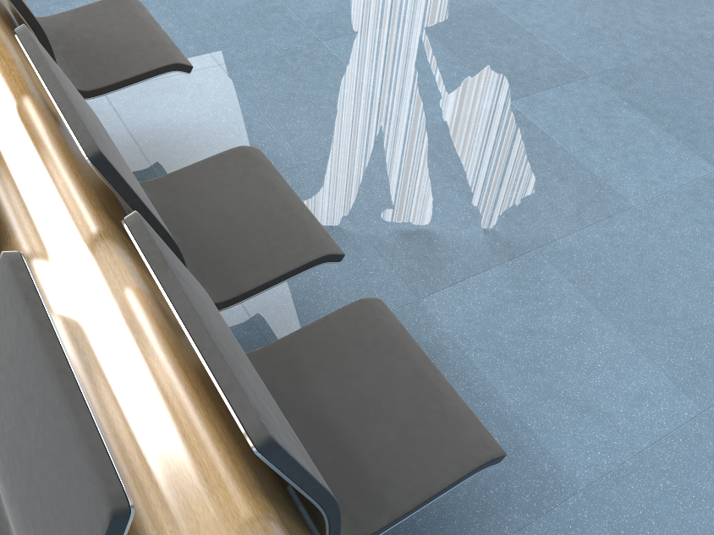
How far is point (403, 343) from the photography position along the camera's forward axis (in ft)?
5.60

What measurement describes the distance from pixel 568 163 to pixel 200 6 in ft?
6.06

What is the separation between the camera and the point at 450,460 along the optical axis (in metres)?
1.51

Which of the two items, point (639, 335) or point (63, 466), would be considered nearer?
point (63, 466)

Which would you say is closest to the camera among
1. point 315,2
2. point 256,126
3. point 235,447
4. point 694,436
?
point 235,447

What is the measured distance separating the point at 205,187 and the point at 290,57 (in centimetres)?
141

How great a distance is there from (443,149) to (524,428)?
4.07 ft

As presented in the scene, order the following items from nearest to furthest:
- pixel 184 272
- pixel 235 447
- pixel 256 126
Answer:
1. pixel 235 447
2. pixel 184 272
3. pixel 256 126

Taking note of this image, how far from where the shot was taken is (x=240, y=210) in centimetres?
197

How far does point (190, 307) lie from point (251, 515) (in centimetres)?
31

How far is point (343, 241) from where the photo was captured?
250 centimetres

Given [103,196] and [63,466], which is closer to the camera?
[63,466]

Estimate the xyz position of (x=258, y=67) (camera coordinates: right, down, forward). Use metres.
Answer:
(-0.42, -0.85, 3.18)

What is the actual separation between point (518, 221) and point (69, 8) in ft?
7.33

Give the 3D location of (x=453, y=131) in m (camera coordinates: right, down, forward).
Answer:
(0.29, -0.42, 2.29)

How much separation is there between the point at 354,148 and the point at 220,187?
48 centimetres

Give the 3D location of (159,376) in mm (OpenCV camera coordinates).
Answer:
(-298, 165, 1142)

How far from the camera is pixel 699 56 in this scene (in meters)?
3.59

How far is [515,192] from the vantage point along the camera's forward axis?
8.16 ft

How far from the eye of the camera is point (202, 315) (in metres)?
1.12

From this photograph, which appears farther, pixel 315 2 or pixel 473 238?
pixel 315 2

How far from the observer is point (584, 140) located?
3.02 meters

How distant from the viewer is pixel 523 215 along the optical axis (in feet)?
8.75
